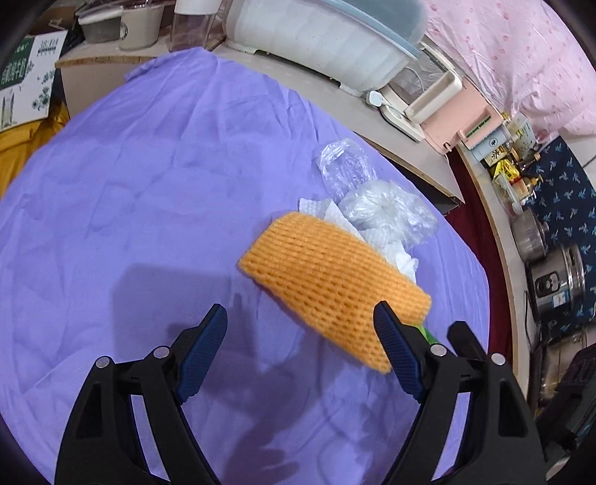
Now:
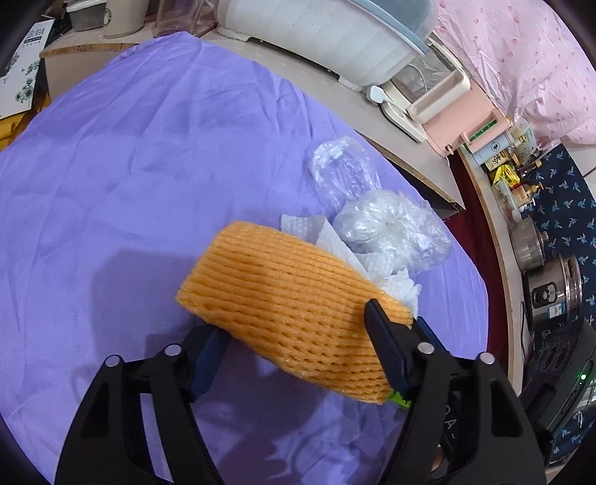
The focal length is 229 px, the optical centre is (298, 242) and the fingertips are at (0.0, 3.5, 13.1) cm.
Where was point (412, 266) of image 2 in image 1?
[406, 241]
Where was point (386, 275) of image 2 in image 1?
[383, 244]
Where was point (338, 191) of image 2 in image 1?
[342, 184]
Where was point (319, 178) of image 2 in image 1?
[326, 173]
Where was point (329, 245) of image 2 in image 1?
[334, 221]
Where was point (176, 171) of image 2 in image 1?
[210, 166]
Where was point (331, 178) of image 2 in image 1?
[336, 173]
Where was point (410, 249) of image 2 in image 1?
[402, 225]
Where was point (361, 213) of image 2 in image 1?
[360, 198]
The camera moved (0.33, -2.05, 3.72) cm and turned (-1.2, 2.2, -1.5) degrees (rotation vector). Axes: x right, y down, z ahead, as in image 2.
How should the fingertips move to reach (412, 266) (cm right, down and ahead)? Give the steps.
Match in image 1: (406, 241)
Lens distortion: too large to triangulate
Depth by eye: about 15.4 cm
Right of the camera: about 8.4 cm
Down from the camera: about 1.8 cm
From the fingertips = (right, down, depth) - fingertips = (8.4, 1.8, 15.4) - (0.0, 3.5, 13.1) = (8.4, -1.7, 2.3) cm
Would closing now pinch that exact spot? no
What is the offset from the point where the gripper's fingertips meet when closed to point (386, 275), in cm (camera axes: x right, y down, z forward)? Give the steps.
Match in image 1: (383, 244)
Lens distortion: small
With the camera's turn undone = (383, 244) rotated by (1.2, -2.2, 1.5) degrees = (373, 241)
Parallax in y = 241 - 275 = -34 px
Pixels from centre = 241 - 242 = -1 px
Depth = (focal length * move down - pixels from centre * move ahead) / parallax = (229 * (-2.05) - (-1) * 3.72) / (-34) = (-469.45 - (-3.72)) / (-34) = -465.73 / (-34) = 13.7 cm
Right of the camera: about 5.6 cm
Down from the camera: about 2.1 cm
From the fingertips = (right, down, depth) - fingertips = (5.6, 2.1, 13.7) - (0.0, 3.5, 13.1) = (5.6, -1.4, 0.6) cm
Would closing now pinch that exact spot? no
